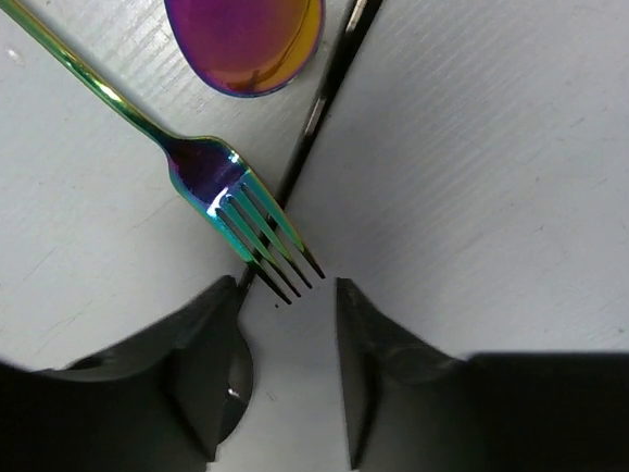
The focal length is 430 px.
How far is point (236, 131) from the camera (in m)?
0.133
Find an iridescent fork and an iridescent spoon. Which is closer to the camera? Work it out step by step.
Iridescent fork: at (209, 174), depth ~ 13.4 cm
Iridescent spoon: at (248, 28), depth ~ 10.2 cm
Comparison: 10.2 < 13.4
Closer to the camera: iridescent spoon
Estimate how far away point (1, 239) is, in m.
0.149
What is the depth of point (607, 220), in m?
0.148
